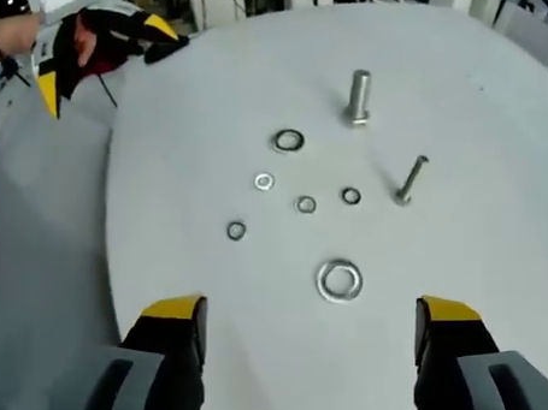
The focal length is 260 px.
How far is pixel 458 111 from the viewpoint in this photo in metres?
0.269

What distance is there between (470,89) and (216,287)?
0.452m

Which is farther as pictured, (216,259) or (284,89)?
(284,89)

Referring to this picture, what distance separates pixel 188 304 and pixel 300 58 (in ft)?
1.287

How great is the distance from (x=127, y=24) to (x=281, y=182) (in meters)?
0.250

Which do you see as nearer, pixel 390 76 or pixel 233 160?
pixel 233 160

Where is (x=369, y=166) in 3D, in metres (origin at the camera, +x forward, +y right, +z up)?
(0.238, 0.093, 0.038)

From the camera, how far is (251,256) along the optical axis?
20.8 centimetres

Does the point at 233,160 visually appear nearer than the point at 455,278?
No

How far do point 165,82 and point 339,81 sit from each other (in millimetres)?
290

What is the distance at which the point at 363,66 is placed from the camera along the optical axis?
0.336m

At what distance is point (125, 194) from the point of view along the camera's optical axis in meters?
0.261

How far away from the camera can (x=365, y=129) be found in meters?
0.264

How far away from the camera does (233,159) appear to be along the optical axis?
264 millimetres

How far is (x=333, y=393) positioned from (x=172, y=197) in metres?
0.227

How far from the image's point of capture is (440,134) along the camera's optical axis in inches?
9.85

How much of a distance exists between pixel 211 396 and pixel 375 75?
0.427 metres

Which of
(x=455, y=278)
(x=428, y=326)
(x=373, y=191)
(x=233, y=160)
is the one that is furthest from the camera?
(x=233, y=160)

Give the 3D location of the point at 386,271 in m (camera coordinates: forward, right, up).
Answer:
(0.186, 0.088, -0.054)

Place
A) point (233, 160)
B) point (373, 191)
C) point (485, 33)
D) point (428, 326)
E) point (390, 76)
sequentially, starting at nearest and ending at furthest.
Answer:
point (428, 326) < point (373, 191) < point (233, 160) < point (390, 76) < point (485, 33)

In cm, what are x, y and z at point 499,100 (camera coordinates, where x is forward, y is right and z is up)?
(27.6, 37.4, 17.2)

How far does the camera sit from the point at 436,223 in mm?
198

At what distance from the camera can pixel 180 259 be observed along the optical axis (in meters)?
0.213
